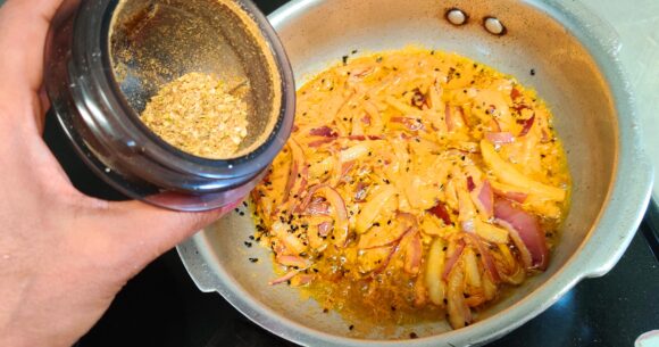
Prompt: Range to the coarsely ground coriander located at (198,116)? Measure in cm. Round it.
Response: 38

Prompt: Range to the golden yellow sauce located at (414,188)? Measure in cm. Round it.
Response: 45

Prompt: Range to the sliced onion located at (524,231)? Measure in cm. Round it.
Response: 44

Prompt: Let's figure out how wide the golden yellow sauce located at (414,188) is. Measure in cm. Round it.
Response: 16

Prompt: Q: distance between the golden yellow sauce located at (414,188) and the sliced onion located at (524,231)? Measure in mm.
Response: 58

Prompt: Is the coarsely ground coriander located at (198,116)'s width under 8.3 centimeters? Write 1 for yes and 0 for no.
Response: 1

